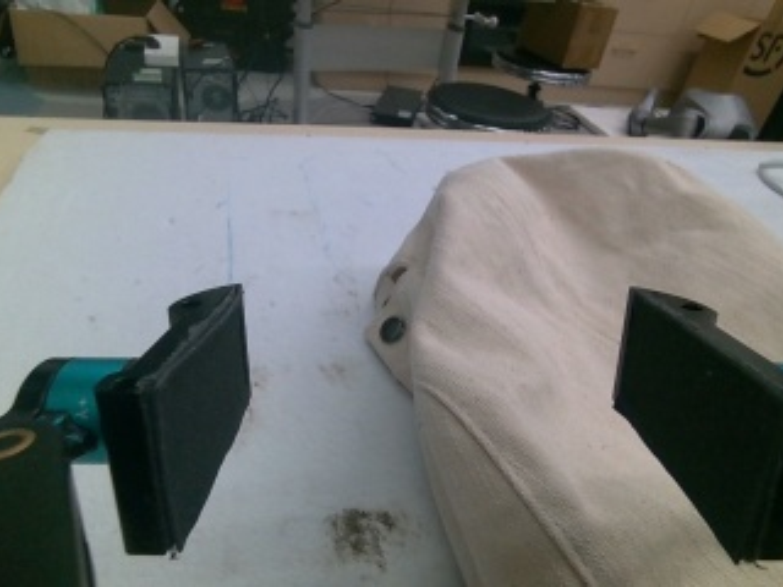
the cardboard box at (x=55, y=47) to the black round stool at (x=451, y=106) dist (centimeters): 172.0
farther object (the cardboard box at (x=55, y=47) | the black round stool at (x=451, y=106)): cardboard box
